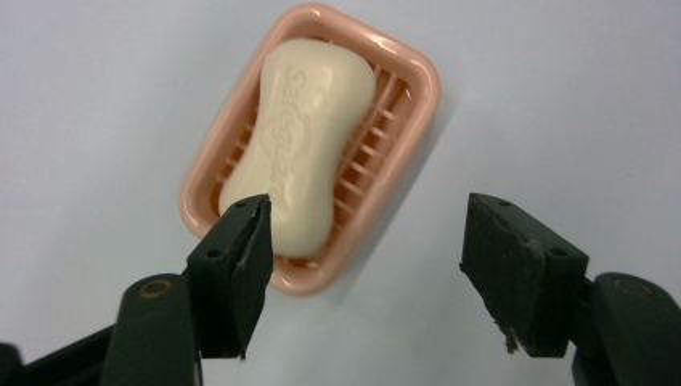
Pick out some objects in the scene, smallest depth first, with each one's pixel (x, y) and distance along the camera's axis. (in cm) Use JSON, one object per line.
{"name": "cream soap bar", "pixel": [313, 94], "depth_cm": 14.4}
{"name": "pink plastic soap dish", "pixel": [378, 151], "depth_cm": 16.8}

